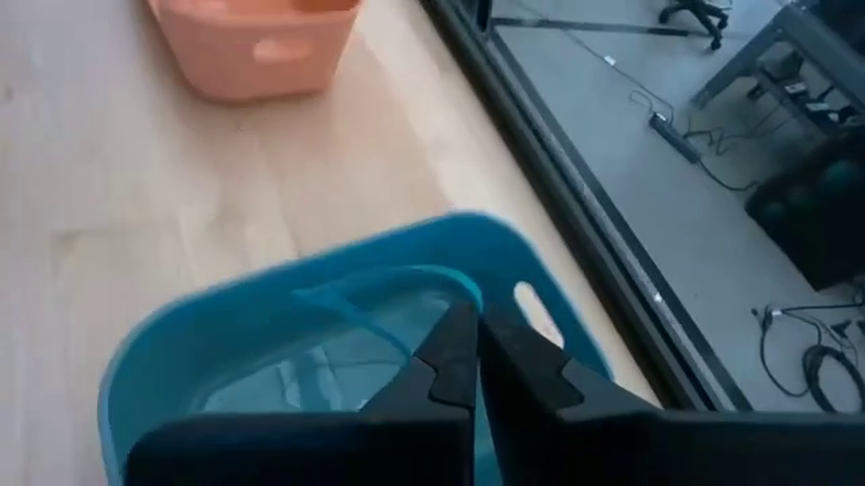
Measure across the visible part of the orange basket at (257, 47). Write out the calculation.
True size ≈ 8.5 cm
Edge pixels: (173, 50), (342, 50)
Size in the image = 342 - 173 = 169 px
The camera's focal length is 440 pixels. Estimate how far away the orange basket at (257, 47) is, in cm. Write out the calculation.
Depth = focal length × true size / size in the image = 440 × 8.5 / 169 = 22.1 cm
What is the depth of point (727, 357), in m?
1.468
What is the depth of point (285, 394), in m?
0.177
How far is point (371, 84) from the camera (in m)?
0.294
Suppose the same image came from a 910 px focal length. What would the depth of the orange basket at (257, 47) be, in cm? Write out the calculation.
Depth = focal length × true size / size in the image = 910 × 8.5 / 169 = 45.8 cm
